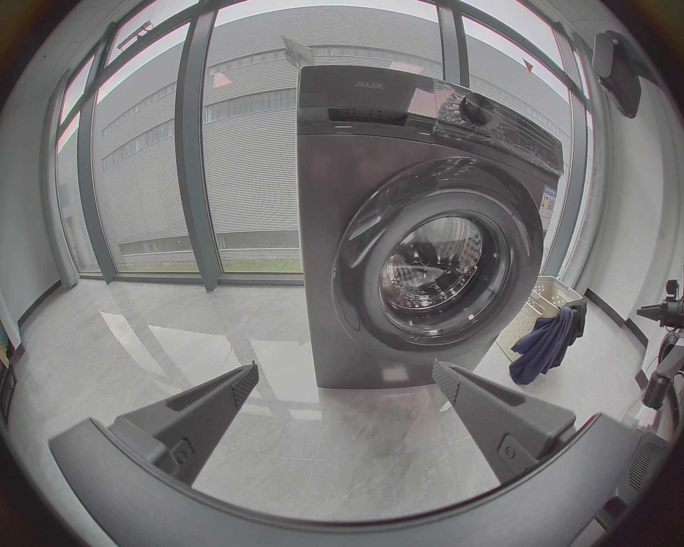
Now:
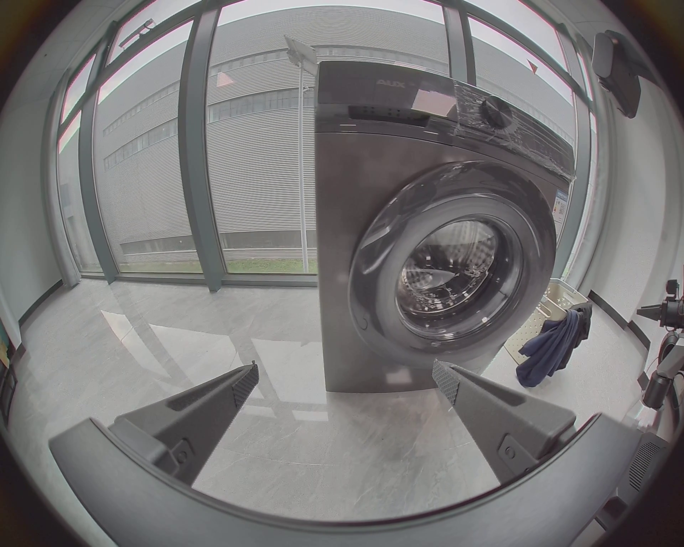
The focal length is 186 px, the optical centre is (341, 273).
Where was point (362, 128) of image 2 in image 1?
[342, 129]
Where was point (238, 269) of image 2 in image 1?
[235, 269]
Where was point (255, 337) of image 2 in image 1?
[251, 335]
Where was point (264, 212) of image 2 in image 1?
[259, 212]
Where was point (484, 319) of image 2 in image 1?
[471, 316]
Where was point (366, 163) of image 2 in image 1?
[347, 164]
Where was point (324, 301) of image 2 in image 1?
[311, 299]
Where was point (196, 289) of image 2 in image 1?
[193, 289]
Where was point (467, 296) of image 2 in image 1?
[454, 293]
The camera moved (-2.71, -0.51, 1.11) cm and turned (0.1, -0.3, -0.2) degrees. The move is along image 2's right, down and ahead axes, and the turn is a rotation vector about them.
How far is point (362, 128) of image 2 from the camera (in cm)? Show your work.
Match in image 1: (342, 129)
Lens distortion: too large to triangulate
Depth ≈ 22.6 cm
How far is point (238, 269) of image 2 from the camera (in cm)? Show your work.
Match in image 1: (235, 269)
Lens distortion: too large to triangulate
Depth ≈ 120.0 cm
